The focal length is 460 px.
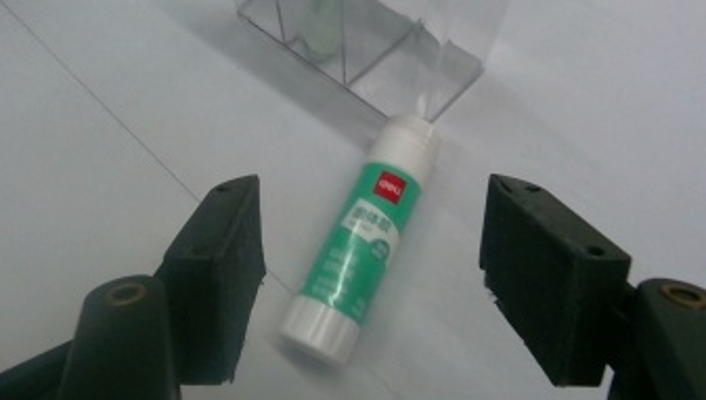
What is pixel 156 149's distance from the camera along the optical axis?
0.671ft

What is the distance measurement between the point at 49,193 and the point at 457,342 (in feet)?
0.60

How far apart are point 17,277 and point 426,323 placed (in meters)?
0.16

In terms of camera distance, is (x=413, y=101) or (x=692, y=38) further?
(x=692, y=38)

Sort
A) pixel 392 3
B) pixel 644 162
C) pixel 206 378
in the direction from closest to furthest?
pixel 206 378 < pixel 392 3 < pixel 644 162

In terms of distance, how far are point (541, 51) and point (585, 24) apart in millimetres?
32

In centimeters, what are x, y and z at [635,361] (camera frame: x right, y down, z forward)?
(4.0, 2.3, 6.7)

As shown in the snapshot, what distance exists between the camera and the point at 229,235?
7.5 centimetres

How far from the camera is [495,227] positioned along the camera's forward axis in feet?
0.31

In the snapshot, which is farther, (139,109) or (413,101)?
(139,109)

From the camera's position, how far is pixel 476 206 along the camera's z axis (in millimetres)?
192

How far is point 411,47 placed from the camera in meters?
0.16

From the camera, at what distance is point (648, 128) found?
0.684ft

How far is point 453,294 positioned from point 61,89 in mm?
211

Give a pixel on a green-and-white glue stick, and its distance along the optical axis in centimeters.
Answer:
[361, 237], 15.8 centimeters

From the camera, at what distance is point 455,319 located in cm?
17.2

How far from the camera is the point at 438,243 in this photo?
18.4 cm

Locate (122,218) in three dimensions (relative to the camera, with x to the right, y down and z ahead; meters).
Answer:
(-0.098, 0.008, 0.189)

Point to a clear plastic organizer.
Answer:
[382, 5]
